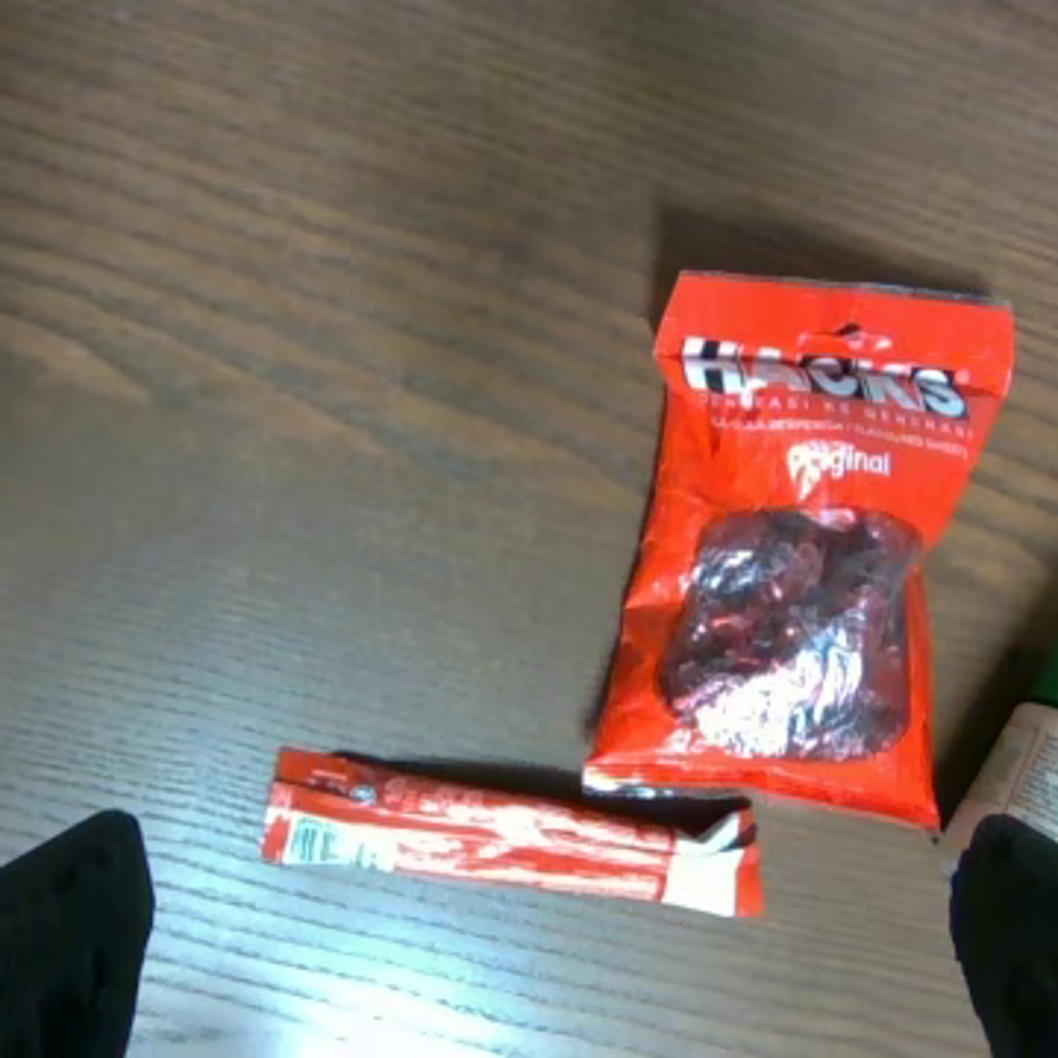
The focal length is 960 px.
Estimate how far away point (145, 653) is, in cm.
28.3
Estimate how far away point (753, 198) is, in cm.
30.6
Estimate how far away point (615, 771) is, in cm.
28.6
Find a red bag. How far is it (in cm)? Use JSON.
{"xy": [836, 380], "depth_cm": 27.8}
